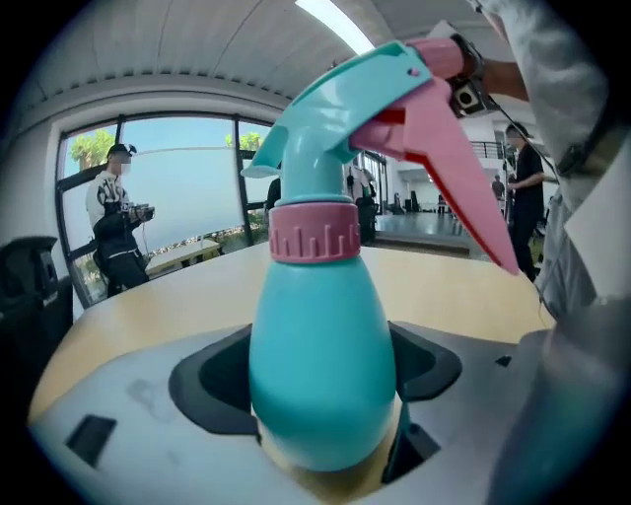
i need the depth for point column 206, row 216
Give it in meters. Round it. 1.9 m.
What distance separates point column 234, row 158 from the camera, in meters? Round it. 2.1 m.
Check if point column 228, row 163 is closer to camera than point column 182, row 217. No.
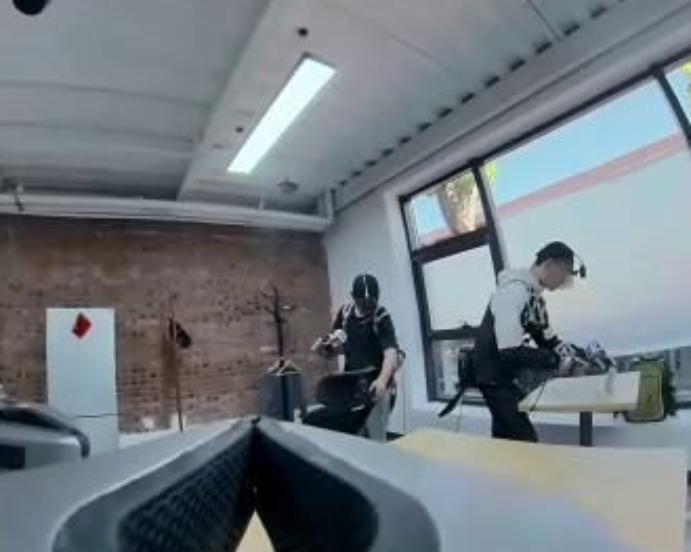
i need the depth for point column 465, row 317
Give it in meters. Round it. 3.3 m.
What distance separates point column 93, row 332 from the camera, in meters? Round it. 2.0 m.
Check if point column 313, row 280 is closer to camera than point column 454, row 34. No.
